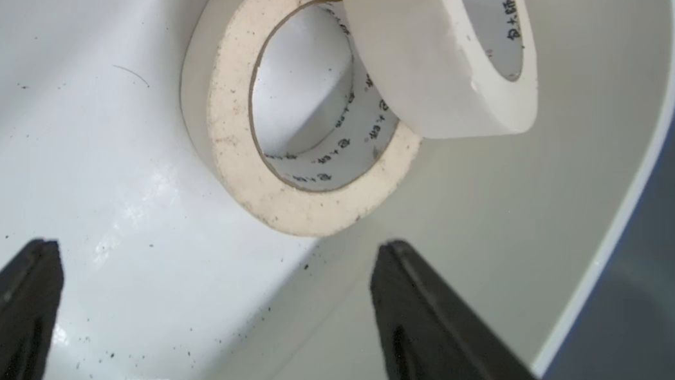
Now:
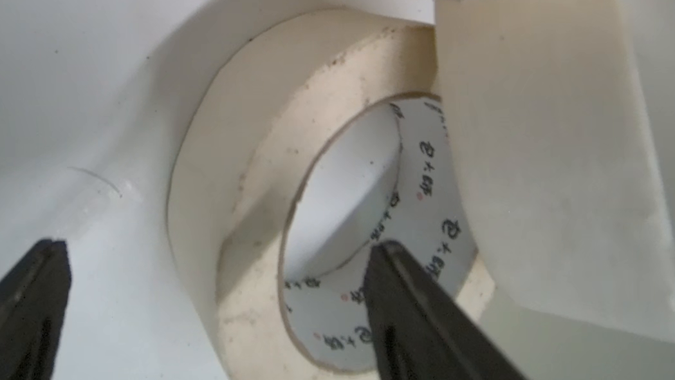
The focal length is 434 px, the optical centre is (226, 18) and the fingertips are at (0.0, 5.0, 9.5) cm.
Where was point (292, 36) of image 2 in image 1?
out of view
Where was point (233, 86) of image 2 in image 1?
[216, 5]
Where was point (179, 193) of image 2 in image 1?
[185, 83]
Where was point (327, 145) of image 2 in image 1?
[274, 30]
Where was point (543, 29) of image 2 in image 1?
out of view
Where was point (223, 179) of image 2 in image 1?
[209, 54]
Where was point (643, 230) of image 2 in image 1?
[446, 41]
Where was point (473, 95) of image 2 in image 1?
out of view
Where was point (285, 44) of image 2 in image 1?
out of view
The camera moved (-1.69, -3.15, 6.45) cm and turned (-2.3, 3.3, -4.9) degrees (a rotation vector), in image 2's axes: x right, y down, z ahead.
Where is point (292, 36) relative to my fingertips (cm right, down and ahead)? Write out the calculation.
In image 1: out of view, so can't triangulate
Estimated depth ≈ 12.7 cm
Right of the camera = (x − centre x) × depth / focal length = (292 − 226) × 12.7 / 434 = 1.9 cm
Down from the camera = (y − centre y) × depth / focal length = (36 − 18) × 12.7 / 434 = 0.5 cm
From the fingertips = (right, down, depth) − fingertips = (1.9, 0.5, 12.7) − (0.0, 5.0, 9.5) = (1.9, -4.5, 3.2) cm
Between the fingers? no
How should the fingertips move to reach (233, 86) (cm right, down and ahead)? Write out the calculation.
In image 1: (216, 5)
Lens distortion: small
Without the rotation = (216, 5) rotated by (2.3, -3.3, 4.9) degrees = (193, -14)
Disparity in y = -14 − 86 = -100 px
Pixels from centre = -14 − 18 = -32 px
Depth = (focal length × move down − pixels from centre × move ahead) / disparity = (434 × (-3.15) − (-32) × 6.45) / (-100) = (-1367.1 − (-206.4)) / (-100) = -1160.7 / (-100) = 11.6 cm
Right of the camera = (x − centre x) × depth / focal length = (233 − 226) × 11.6 / 434 = 0.2 cm
Down from the camera = (y − centre y) × depth / focal length = (86 − 18) × 11.6 / 434 = 1.8 cm
From the fingertips = (right, down, depth) − fingertips = (0.2, 1.8, 11.6) − (0.0, 5.0, 9.5) = (0.2, -3.2, 2.1) cm
Between the fingers? no
